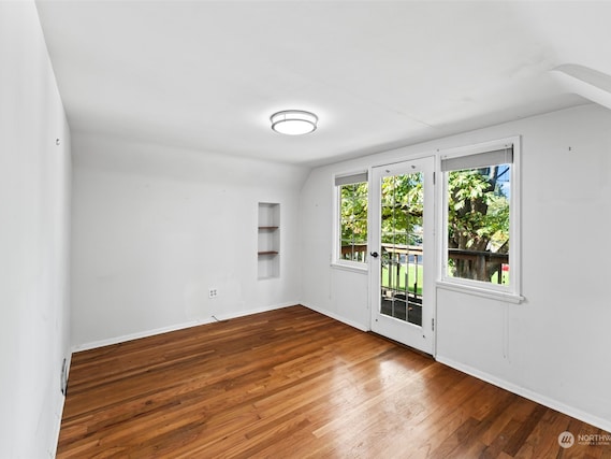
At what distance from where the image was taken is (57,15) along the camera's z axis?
122cm

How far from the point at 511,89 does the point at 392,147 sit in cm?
155

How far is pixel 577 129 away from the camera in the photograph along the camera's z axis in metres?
2.29

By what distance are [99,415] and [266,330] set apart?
1999 millimetres

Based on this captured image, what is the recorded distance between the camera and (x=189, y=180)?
3.91m

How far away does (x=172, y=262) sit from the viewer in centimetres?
381

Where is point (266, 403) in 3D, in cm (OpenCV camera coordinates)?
(-31, 137, 232)

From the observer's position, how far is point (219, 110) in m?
2.29

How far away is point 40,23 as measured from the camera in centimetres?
126

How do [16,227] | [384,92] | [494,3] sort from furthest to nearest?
[384,92] > [494,3] > [16,227]

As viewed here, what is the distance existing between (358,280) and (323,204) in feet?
4.13

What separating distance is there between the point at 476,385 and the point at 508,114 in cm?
229

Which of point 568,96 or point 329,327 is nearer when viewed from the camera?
point 568,96

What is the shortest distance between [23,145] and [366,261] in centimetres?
361

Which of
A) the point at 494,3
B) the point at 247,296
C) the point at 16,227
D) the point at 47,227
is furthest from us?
the point at 247,296

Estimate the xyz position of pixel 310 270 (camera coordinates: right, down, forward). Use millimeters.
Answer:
(80, 671, 4870)

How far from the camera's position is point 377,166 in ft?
12.3

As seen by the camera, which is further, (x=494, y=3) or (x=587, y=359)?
(x=587, y=359)

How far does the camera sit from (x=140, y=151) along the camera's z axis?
3268mm

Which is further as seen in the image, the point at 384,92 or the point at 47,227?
the point at 384,92

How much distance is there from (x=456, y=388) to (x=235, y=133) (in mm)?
3062

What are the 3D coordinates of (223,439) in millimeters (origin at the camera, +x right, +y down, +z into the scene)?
(-541, 1381, 1932)

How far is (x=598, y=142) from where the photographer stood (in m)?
2.20
